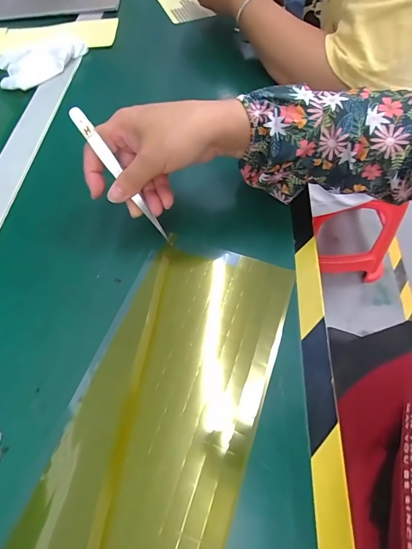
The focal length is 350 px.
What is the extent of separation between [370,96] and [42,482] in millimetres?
374

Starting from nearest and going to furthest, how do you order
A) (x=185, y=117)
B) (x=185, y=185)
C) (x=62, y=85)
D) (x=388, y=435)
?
(x=185, y=117)
(x=388, y=435)
(x=185, y=185)
(x=62, y=85)

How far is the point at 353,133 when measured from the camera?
25.5 cm

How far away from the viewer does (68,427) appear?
0.285 meters

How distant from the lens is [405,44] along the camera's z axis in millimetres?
338

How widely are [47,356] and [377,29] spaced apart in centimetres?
44.4

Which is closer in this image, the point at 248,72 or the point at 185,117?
the point at 185,117

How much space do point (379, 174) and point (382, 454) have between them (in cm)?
21.7

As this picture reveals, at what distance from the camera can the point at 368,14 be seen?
321mm

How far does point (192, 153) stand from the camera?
0.851 feet

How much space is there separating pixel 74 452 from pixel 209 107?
0.273m

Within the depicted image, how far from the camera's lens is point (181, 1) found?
0.547 meters

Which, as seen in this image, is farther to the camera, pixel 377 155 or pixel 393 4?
pixel 393 4

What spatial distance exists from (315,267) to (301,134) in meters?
0.119

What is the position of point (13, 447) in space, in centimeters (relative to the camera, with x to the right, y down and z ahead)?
(-13.2, 11.5, 26.7)

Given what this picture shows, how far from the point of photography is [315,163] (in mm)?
280

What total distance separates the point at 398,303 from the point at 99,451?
104.0 centimetres

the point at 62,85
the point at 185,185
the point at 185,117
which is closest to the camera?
the point at 185,117

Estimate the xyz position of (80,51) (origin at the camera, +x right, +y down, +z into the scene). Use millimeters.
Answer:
(-185, -332, 475)

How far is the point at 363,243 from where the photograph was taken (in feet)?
3.901

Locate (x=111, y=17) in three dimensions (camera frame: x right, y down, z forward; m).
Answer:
(-0.160, -0.436, 0.532)

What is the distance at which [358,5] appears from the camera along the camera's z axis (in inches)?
12.99

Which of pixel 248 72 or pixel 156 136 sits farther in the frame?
pixel 248 72
